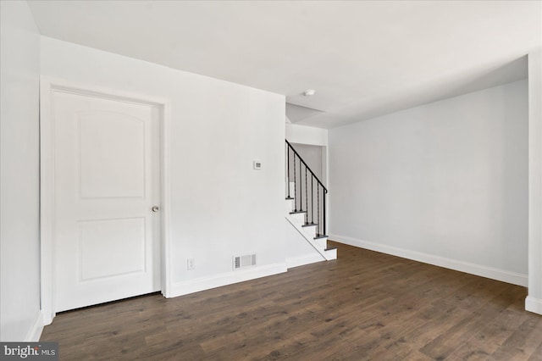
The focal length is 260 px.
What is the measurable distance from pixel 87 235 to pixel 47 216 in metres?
0.39

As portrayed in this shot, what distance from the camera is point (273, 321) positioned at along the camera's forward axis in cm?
239

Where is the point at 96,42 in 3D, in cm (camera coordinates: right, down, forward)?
(-160, -127, 243)

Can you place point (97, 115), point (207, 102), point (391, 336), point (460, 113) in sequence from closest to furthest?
1. point (391, 336)
2. point (97, 115)
3. point (207, 102)
4. point (460, 113)

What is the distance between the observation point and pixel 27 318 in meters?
1.91

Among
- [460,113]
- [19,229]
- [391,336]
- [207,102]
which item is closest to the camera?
[19,229]

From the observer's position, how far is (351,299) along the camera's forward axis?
286cm

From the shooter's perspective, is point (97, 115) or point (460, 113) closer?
point (97, 115)

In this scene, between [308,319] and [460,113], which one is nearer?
[308,319]

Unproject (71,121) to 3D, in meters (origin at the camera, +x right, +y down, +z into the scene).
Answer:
(-1.92, -0.57, 2.54)

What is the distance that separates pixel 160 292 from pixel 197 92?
2.34 m

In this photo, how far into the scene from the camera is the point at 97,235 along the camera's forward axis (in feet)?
8.70

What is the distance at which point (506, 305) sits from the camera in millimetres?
2746

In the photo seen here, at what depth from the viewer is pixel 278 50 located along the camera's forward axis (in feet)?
8.45

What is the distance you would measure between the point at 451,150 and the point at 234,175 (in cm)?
330

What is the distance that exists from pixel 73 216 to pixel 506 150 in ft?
16.8

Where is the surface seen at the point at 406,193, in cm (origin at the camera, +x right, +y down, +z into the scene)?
(236, 23, 461)

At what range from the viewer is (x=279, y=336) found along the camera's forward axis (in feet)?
7.07

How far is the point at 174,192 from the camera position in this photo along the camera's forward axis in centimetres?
294

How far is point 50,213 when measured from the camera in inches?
92.3

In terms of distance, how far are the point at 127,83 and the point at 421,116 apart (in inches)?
169

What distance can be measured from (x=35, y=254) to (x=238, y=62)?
100 inches

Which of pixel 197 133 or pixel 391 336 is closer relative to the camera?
pixel 391 336
